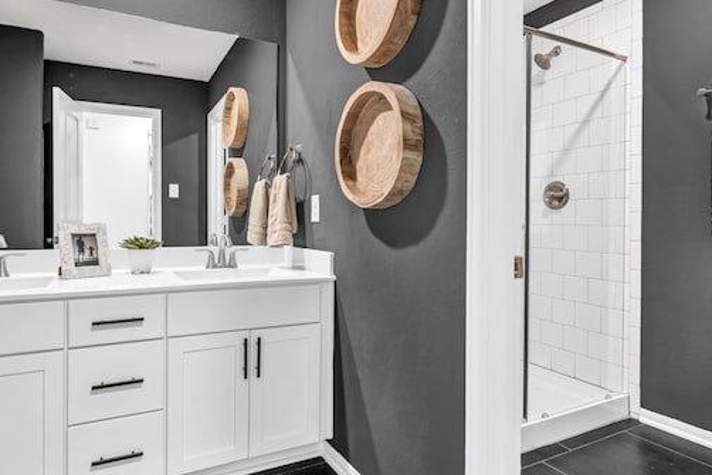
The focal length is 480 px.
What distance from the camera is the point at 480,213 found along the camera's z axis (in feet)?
4.43

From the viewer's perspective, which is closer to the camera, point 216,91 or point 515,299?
point 515,299

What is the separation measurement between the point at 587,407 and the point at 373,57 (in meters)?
2.08

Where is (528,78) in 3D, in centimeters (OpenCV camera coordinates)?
(92, -86, 262)

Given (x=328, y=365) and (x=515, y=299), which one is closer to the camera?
(x=515, y=299)

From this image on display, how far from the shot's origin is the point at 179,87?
7.51ft

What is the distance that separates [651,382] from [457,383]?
1.80m

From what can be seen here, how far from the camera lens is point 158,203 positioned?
7.52 ft

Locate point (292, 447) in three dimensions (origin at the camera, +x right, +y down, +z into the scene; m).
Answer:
(-0.27, 0.88, 2.03)

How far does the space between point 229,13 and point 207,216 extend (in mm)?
1044

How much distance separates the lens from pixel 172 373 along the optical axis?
1.77m

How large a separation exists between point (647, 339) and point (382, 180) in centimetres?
193

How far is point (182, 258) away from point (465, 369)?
153 cm

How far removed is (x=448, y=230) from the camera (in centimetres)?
148

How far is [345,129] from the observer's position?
6.11 feet

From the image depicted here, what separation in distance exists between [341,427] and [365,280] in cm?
67

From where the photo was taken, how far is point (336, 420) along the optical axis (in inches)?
83.0

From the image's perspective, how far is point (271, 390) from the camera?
77.8 inches

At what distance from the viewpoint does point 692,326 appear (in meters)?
2.50

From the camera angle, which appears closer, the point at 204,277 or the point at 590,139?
the point at 204,277

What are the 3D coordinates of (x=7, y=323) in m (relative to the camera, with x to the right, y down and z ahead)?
(-1.12, 0.28, 1.49)

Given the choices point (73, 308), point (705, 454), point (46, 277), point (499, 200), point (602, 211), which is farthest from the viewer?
point (602, 211)

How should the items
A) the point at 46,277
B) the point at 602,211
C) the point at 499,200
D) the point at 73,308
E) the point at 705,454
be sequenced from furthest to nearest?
1. the point at 602,211
2. the point at 705,454
3. the point at 46,277
4. the point at 73,308
5. the point at 499,200
